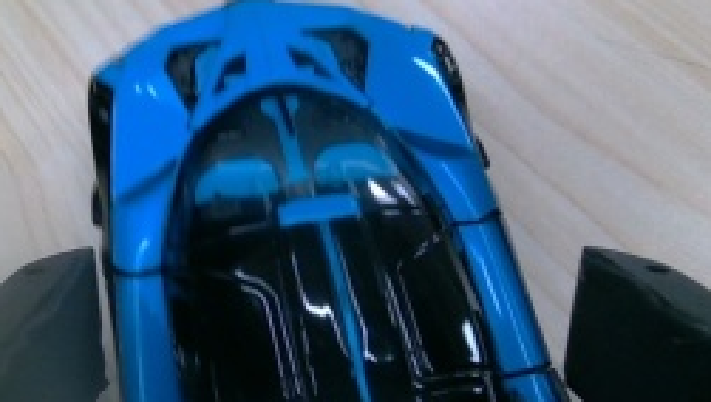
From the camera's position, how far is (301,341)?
0.237 ft

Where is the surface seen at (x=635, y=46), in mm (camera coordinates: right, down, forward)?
(65, -36, 157)

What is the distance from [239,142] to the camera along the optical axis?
8.3cm

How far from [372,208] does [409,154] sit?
1.1 centimetres

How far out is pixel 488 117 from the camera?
14.2 centimetres

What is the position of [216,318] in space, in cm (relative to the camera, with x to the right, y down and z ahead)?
(-1.7, 1.4, 7.3)

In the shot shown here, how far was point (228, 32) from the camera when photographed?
0.299 ft

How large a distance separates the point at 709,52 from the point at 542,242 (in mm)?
71

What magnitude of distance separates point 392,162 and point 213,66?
31 mm

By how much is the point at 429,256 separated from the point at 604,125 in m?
0.082

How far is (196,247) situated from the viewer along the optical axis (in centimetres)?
7.7

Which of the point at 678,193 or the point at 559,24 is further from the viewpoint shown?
the point at 559,24

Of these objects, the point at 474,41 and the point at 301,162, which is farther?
the point at 474,41

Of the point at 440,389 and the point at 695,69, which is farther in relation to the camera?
the point at 695,69

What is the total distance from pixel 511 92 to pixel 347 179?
0.077 meters

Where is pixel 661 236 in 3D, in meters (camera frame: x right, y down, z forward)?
(0.061, 0.007, 0.131)

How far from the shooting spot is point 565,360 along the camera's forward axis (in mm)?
95

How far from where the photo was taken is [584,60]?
0.502 ft

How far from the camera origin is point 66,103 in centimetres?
13.0

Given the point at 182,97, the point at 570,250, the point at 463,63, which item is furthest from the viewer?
the point at 463,63

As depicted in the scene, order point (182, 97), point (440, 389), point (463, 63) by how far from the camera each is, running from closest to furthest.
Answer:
point (440, 389), point (182, 97), point (463, 63)

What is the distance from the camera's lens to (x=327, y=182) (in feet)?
0.266
